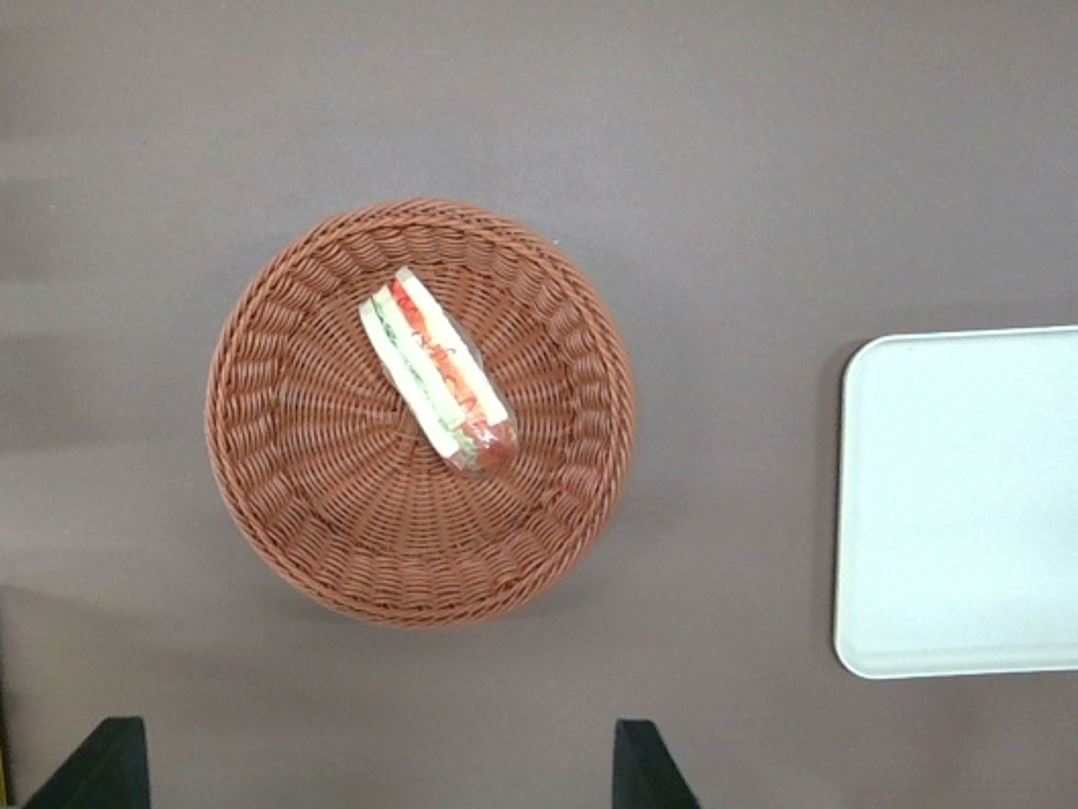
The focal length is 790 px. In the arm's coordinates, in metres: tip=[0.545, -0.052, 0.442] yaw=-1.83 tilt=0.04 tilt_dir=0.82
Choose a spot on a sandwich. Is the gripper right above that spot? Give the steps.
Sandwich: at (435, 371)
Where the gripper would land: (444, 462)
Error right in the picture ≈ -0.002 m
Error up in the picture ≈ 0.068 m
Picture right, in the arm's axes = (cos(yaw), sin(yaw)) = (cos(-1.83), sin(-1.83)) = (-0.256, -0.967)
Picture up, in the arm's axes = (-sin(yaw), cos(yaw)) = (0.967, -0.256)
Move = error right × picture right + error up × picture up = -0.002 × (-0.256, -0.967) + 0.068 × (0.967, -0.256) = (0.066, -0.015) m
Target = tip + move = (0.545, -0.052) + (0.066, -0.015) = (0.611, -0.067) m
Length of the move = √(0.066² + (-0.015)²) = 0.068 m
Lined up (within 0.02 m)? 0.068 ≥ 0.02, so no
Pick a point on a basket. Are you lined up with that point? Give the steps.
Basket: at (276, 490)
Where the gripper would land: (444, 462)
Error right in the picture ≈ -0.123 m
Error up in the picture ≈ -0.018 m
Picture right, in the arm's axes = (cos(yaw), sin(yaw)) = (cos(-1.83), sin(-1.83)) = (-0.256, -0.967)
Picture up, in the arm's axes = (-sin(yaw), cos(yaw)) = (0.967, -0.256)
Move = error right × picture right + error up × picture up = -0.123 × (-0.256, -0.967) + (-0.018) × (0.967, -0.256) = (0.014, 0.124) m
Target = tip + move = (0.545, -0.052) + (0.014, 0.124) = (0.559, 0.072) m
Length of the move = √(0.014² + 0.124²) = 0.125 m
Lined up (within 0.02 m)? 0.125 ≥ 0.02, so no
